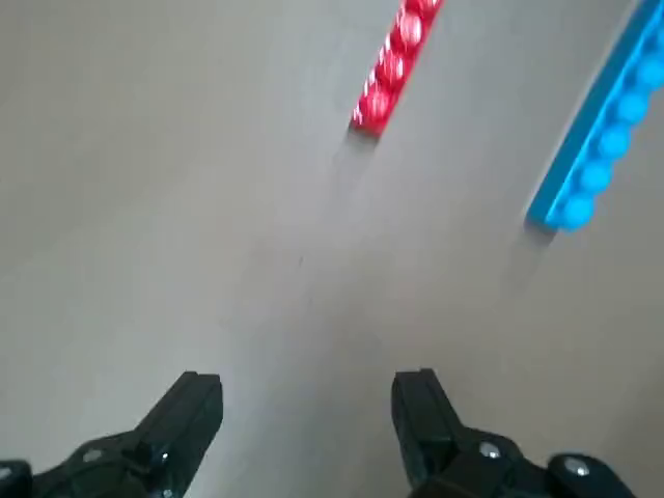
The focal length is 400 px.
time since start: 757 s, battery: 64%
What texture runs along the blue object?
A row of rounded bumps

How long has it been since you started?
757 seconds

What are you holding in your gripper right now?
I'm not holding anything; my gripper is open and empty.

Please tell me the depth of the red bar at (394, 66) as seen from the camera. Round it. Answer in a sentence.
It's about 13 in away.

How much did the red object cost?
Can't tell from the photo

